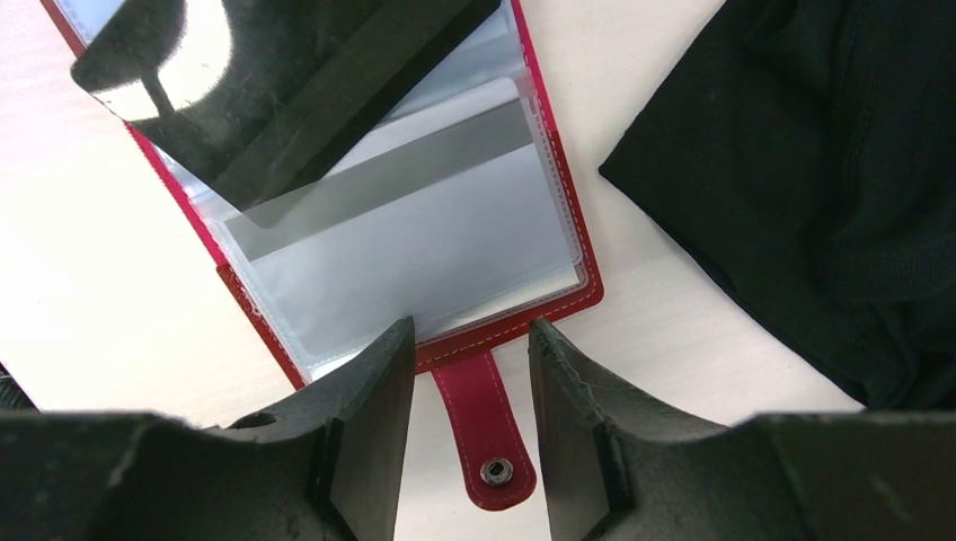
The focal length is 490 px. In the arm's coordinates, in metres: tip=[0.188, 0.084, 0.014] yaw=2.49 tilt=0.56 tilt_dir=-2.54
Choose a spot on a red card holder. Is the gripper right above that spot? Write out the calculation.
Red card holder: at (503, 293)
Going straight down, the gripper lands at: (470, 326)
Offset right in the image ≈ 0.009 m
Offset up in the image ≈ 0.012 m
Image right, in the arm's axes = (cos(yaw), sin(yaw)) = (cos(2.49), sin(2.49)) = (-0.795, 0.606)
Image up, in the arm's axes = (-sin(yaw), cos(yaw)) = (-0.606, -0.795)
Move = offset right × image right + offset up × image up = 0.009 × (-0.795, 0.606) + 0.012 × (-0.606, -0.795) = (-0.014, -0.004) m
Target = tip + move = (0.188, 0.084) + (-0.014, -0.004) = (0.174, 0.080) m
Distance to move = √((-0.014)² + (-0.004)²) = 0.015 m
Lined up (within 0.02 m)? 0.015 < 0.02, so yes
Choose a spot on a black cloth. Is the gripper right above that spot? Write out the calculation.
Black cloth: at (781, 158)
Going straight down, the gripper lands at: (470, 326)
Offset right in the image ≈ 0.096 m
Offset up in the image ≈ 0.049 m
Image right, in the arm's axes = (cos(yaw), sin(yaw)) = (cos(2.49), sin(2.49)) = (-0.795, 0.606)
Image up, in the arm's axes = (-sin(yaw), cos(yaw)) = (-0.606, -0.795)
Move = offset right × image right + offset up × image up = 0.096 × (-0.795, 0.606) + 0.049 × (-0.606, -0.795) = (-0.106, 0.019) m
Target = tip + move = (0.188, 0.084) + (-0.106, 0.019) = (0.082, 0.103) m
Distance to move = √((-0.106)² + 0.019²) = 0.108 m
Lined up (within 0.02 m)? 0.108 ≥ 0.02, so no
